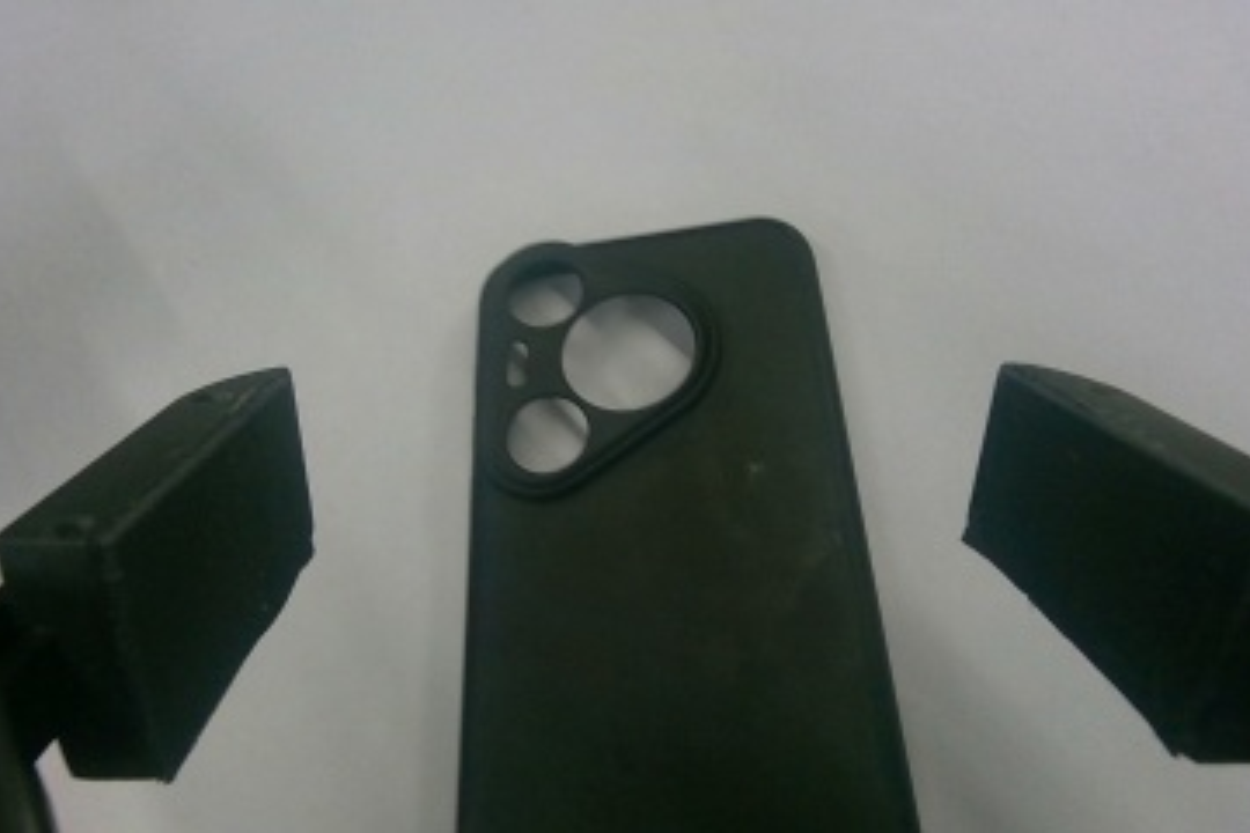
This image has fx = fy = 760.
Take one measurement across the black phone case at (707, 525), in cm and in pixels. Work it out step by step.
Real span ≈ 7.4 cm
Edges: (473, 525), (859, 525)
Apparent span = 859 - 473 = 386 px
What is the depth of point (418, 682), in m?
0.152
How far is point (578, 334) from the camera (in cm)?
17.7
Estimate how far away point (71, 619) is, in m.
0.060
